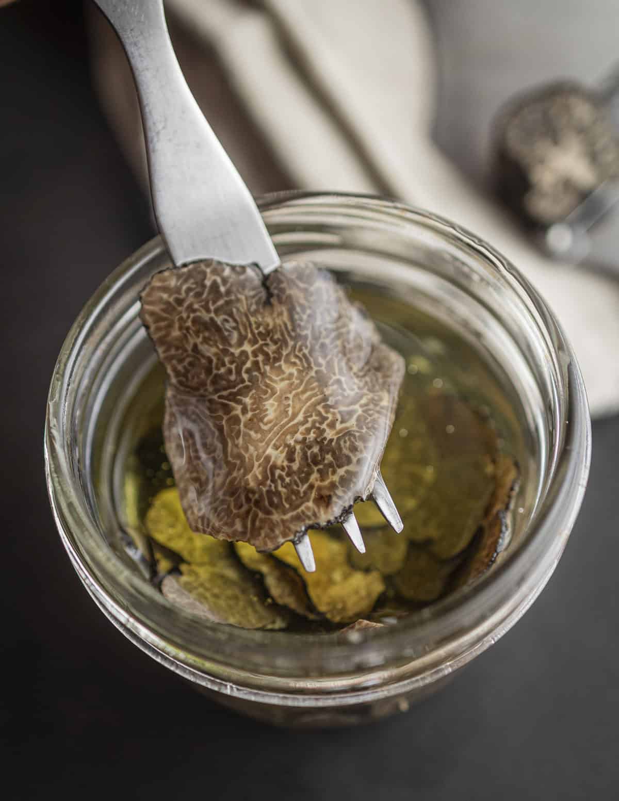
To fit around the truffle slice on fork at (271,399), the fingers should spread 1.5 inches.
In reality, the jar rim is 3.0 inches wide.
